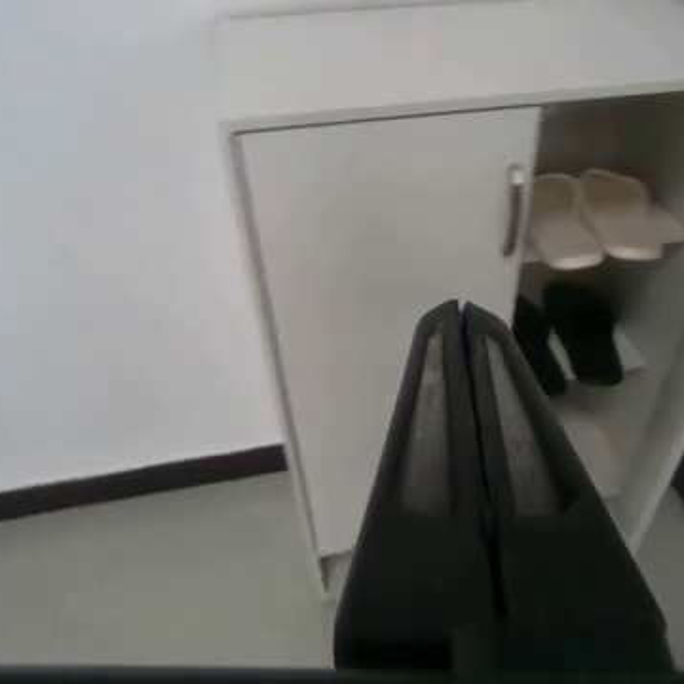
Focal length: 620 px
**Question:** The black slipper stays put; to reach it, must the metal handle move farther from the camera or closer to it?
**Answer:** farther

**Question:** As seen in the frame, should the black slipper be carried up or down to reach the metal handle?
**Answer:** up

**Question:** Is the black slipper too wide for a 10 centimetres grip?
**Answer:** No.

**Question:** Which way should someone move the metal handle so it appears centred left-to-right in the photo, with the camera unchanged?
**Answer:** left

